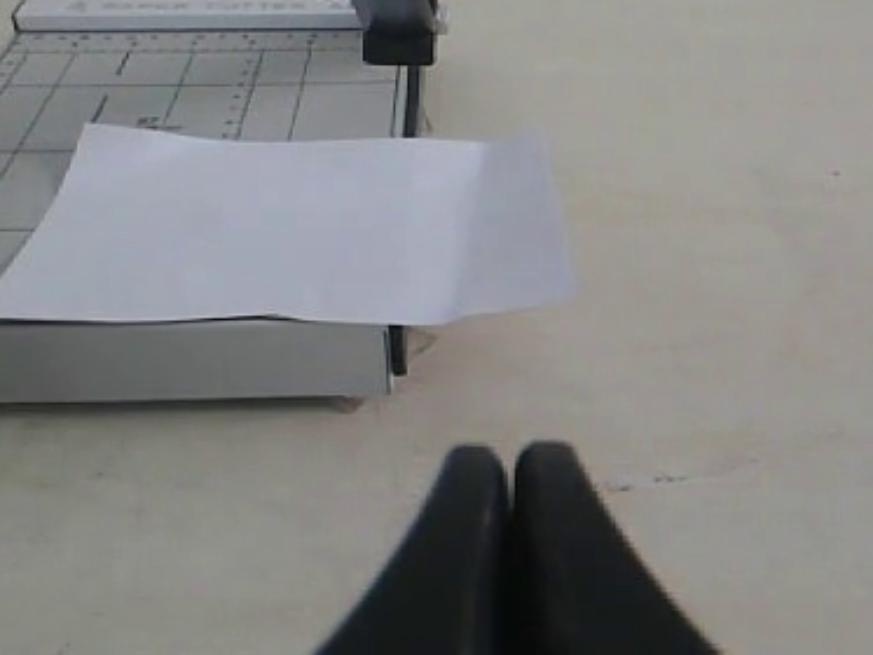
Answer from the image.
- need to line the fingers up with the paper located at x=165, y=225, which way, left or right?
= left
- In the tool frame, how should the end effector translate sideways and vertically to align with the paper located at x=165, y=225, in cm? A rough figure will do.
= 12 left, 7 down
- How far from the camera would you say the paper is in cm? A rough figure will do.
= 40
